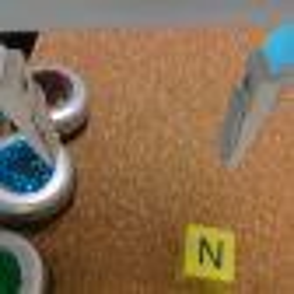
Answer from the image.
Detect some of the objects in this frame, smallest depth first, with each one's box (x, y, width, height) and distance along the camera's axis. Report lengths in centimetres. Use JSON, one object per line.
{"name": "round silver tin", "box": [0, 231, 52, 63], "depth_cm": 23.8}
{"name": "round silver tin", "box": [0, 133, 74, 91], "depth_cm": 25.4}
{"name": "yellow letter cube", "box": [175, 224, 59, 66], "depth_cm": 25.6}
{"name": "round silver tin", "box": [28, 63, 60, 73], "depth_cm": 30.0}

